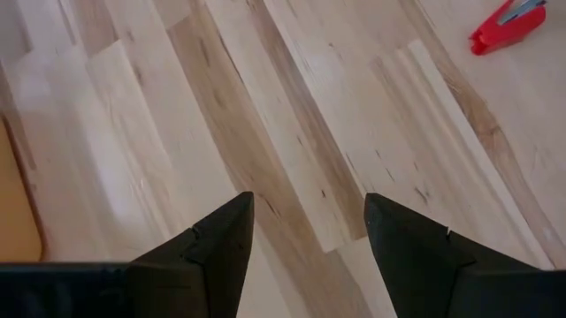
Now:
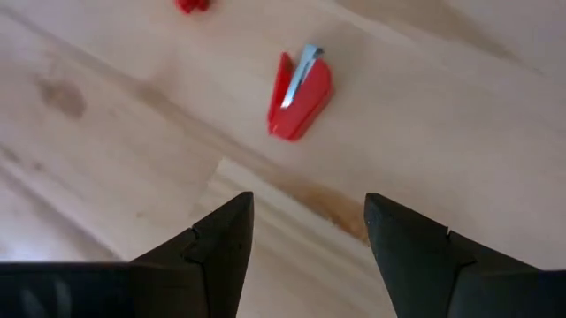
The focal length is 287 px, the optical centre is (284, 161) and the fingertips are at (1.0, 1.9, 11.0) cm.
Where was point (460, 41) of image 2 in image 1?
out of view
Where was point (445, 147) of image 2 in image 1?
out of view
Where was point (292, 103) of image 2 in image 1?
[503, 25]
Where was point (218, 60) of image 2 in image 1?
out of view
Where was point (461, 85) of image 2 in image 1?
out of view
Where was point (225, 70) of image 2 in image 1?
out of view
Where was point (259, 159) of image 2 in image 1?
[444, 55]
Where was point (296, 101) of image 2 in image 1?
[506, 25]
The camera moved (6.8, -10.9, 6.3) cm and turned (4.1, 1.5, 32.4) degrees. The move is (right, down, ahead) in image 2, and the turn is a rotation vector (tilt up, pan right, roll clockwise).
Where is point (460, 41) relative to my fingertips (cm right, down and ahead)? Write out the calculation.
In image 1: out of view, so can't triangulate
Estimated depth ≈ 12.7 cm
Right of the camera = (x - centre x) * depth / focal length = (460 - 284) * 12.7 / 287 = 7.8 cm
Down from the camera = (y - centre y) * depth / focal length = (41 - 161) * 12.7 / 287 = -5.3 cm
Offset = (right, down, depth) - fingertips = (7.8, -5.3, 12.7) - (1.0, 1.9, 11.0) = (6.8, -7.2, 1.7) cm
Between the fingers? no
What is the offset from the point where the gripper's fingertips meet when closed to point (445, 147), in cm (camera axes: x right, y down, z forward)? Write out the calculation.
In image 1: out of view, so can't triangulate
Estimated depth ≈ 13.0 cm
Right of the camera = (x - centre x) * depth / focal length = (445 - 284) * 13.0 / 287 = 7.3 cm
Down from the camera = (y - centre y) * depth / focal length = (147 - 161) * 13.0 / 287 = -0.6 cm
Offset = (right, down, depth) - fingertips = (7.3, -0.6, 13.0) - (1.0, 1.9, 11.0) = (6.3, -2.5, 2.0) cm
Between the fingers? no
